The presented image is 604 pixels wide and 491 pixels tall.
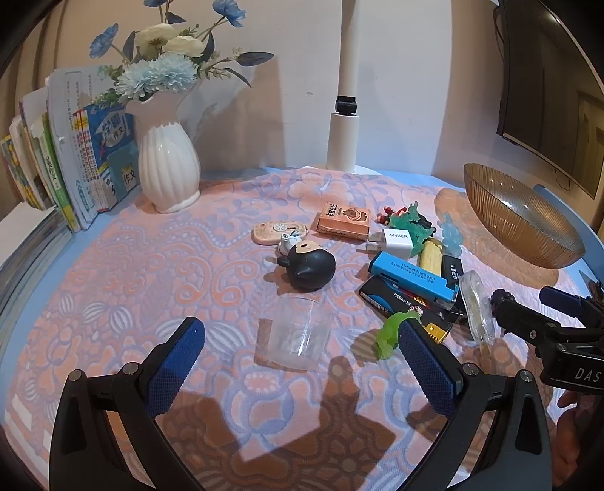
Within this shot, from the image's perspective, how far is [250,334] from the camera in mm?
156

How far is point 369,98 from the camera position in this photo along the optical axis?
1.177ft

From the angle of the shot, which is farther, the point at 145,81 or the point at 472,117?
the point at 472,117

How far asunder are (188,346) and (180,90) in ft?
0.899

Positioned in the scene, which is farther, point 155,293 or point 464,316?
point 155,293

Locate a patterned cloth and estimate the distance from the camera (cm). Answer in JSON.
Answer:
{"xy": [151, 272], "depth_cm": 19.5}

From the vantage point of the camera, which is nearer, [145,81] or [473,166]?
[145,81]

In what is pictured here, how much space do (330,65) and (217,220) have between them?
13.48 inches

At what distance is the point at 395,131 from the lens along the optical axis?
40.1 centimetres

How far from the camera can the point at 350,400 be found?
0.389 feet

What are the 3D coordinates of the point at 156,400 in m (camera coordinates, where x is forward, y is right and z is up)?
(0.056, -0.049, -0.051)

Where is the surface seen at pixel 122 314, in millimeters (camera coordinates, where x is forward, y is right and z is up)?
(153, -153, -54)

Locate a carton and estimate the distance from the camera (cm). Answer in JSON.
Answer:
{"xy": [344, 221], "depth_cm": 23.8}

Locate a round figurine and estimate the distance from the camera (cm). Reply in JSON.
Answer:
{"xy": [310, 266], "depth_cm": 17.0}

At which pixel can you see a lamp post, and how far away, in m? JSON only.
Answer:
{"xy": [345, 125], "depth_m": 0.312}

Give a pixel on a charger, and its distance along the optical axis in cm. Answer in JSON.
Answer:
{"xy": [395, 242], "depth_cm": 20.4}

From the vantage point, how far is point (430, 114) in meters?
0.370

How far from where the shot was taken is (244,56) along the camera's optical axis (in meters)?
0.262

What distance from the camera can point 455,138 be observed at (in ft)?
1.305

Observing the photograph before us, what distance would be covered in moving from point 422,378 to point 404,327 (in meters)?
0.029

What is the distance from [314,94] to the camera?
35.6 centimetres

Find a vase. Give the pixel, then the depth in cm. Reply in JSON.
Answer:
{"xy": [168, 166], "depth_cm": 24.6}

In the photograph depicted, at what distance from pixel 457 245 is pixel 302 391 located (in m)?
0.216
